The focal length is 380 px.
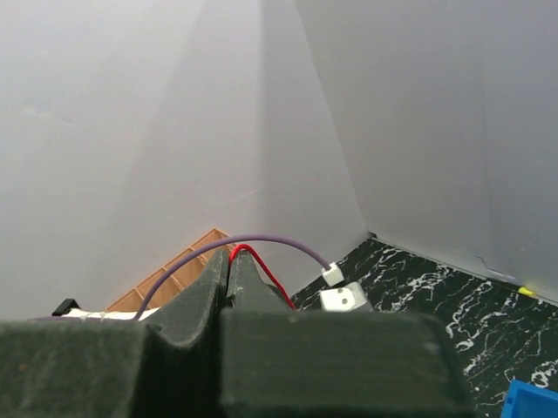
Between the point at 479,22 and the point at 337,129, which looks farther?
the point at 337,129

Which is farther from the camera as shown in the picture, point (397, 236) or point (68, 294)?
point (397, 236)

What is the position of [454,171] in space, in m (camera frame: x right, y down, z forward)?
(0.384, -0.081, 0.859)

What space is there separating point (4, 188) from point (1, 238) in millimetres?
102

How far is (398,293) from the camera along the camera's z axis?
961mm

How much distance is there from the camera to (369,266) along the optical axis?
109.1 cm

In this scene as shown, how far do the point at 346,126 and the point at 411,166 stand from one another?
21.3cm

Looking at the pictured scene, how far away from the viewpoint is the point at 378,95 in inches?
35.70

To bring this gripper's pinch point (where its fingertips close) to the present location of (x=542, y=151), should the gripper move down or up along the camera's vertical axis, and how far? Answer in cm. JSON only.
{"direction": "up", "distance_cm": 12.0}

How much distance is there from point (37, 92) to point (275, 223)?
0.637 meters

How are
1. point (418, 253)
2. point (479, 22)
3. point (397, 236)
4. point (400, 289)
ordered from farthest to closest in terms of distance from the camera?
point (397, 236) → point (418, 253) → point (400, 289) → point (479, 22)

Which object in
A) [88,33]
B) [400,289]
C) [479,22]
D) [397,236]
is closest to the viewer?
[479,22]

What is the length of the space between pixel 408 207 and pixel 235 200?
0.459 metres

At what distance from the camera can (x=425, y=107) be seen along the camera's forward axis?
2.720 ft

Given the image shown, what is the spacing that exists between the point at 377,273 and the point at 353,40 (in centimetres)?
59.6

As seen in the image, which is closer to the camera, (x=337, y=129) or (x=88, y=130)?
(x=88, y=130)

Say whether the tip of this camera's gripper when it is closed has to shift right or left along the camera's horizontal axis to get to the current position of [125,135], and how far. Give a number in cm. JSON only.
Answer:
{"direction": "left", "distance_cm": 31.4}

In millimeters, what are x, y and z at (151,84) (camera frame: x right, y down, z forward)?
(-277, -271, 801)

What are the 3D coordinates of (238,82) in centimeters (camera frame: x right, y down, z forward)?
(-9.9, -30.4, 90.4)

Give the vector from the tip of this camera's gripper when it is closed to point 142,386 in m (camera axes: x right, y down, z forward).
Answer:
(0.005, -0.001, -0.111)

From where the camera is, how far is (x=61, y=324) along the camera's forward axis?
33mm

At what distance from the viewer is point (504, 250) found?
2.817 feet

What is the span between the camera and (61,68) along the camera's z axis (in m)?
0.705

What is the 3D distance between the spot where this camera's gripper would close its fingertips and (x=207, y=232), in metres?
0.818

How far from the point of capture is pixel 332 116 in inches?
42.19

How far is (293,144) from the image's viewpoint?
1.027 m

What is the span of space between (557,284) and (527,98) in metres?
0.389
